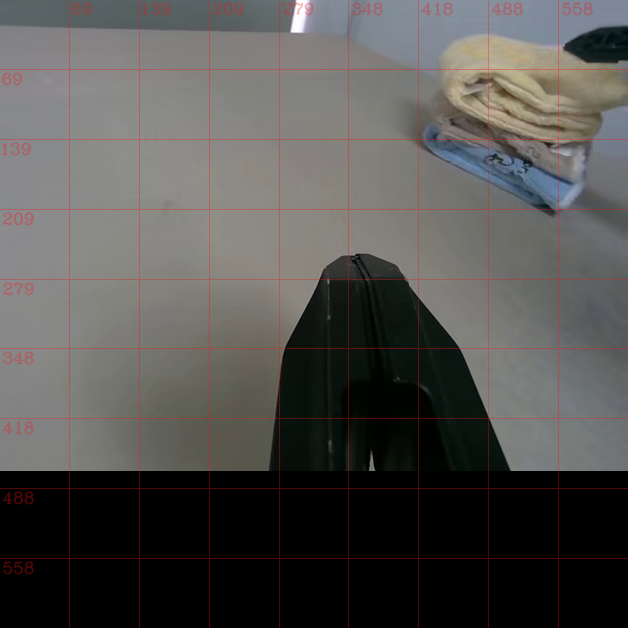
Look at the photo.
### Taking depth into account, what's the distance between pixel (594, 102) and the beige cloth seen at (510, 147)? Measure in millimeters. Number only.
74

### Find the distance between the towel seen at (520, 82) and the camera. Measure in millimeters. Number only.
350

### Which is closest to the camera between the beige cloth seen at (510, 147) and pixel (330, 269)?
pixel (330, 269)

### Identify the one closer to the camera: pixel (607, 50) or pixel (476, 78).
pixel (607, 50)

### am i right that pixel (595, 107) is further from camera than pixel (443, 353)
Yes.

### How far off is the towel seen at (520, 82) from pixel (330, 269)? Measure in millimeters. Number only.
357

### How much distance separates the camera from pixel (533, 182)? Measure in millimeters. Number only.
364

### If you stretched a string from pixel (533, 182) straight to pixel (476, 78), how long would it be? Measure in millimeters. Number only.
111

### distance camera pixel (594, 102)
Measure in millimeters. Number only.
336

